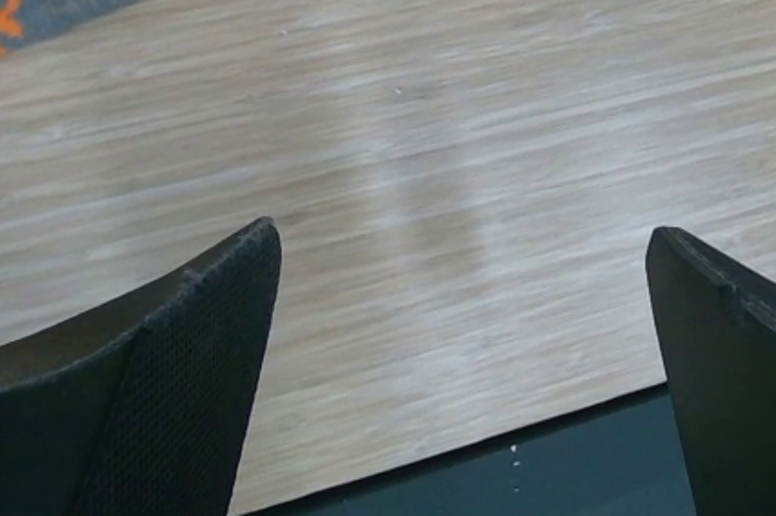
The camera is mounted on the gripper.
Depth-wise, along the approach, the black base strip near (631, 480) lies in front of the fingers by 10 millimeters.
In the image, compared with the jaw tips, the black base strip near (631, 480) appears lower.
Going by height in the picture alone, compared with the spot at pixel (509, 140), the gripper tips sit lower.
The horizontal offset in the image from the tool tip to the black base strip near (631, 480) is 68 millimeters right.
